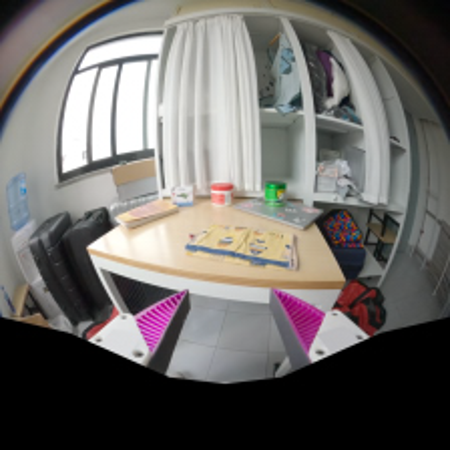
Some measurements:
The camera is 0.229 meters above the table.
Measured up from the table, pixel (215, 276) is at 0.000 meters.
